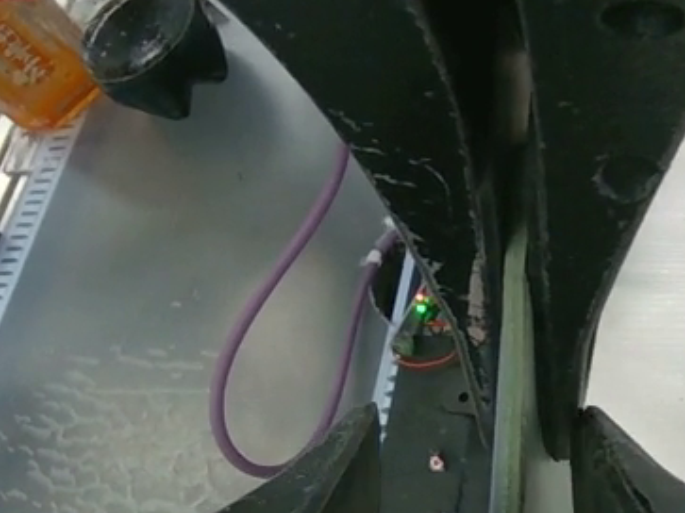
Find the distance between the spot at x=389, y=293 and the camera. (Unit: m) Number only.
0.534
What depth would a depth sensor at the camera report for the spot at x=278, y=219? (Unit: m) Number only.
0.611
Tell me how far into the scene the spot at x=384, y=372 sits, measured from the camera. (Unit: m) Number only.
0.508
